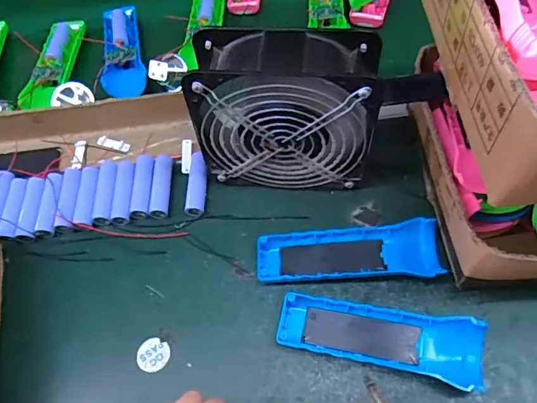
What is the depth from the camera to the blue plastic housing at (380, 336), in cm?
35.4
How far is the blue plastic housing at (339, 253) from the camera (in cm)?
39.5
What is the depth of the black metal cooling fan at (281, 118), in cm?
38.9
